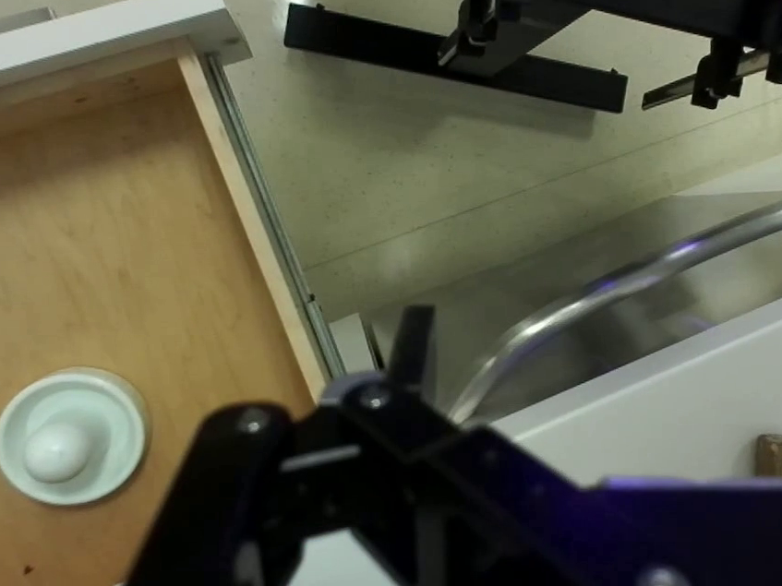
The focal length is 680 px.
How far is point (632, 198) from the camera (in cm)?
132.4
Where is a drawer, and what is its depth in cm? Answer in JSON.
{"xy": [89, 257], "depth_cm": 51.7}
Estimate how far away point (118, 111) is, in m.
0.512
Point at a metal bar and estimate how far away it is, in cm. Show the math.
Pixel: (351, 38)
Endpoints: (287, 24), (624, 92)
Size in pixels = √((624 − 287)² + (92 − 24)²) = 344 px
Real size ≈ 59.0 cm
Depth = focal length × real size / size in pixels = 680 × 59.0 / 344 = 116.6 cm
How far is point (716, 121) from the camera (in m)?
1.341
